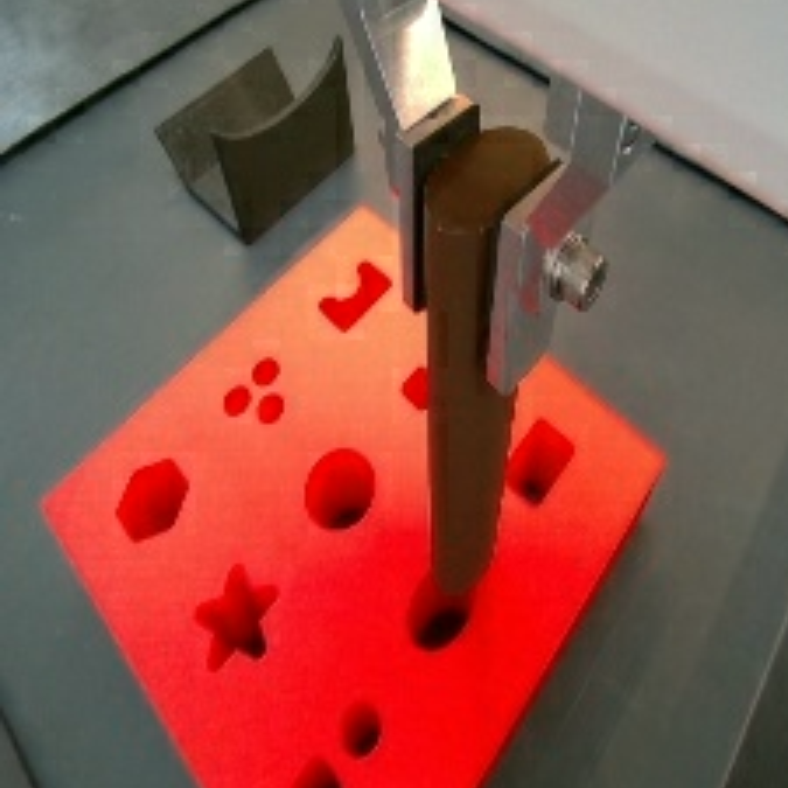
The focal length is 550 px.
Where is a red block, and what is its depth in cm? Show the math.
Pixel: (288, 628)
Opposite edges: (172, 378), (516, 723)
Size in pixels = sqrt((516 - 172)**2 + (723 - 378)**2) = 487 px
Actual size ~ 22.9 cm
Distance = focal length * actual size / size in pixels = 550 * 22.9 / 487 = 25.9 cm
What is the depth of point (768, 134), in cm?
6.1
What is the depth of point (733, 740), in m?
0.269
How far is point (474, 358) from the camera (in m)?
0.138
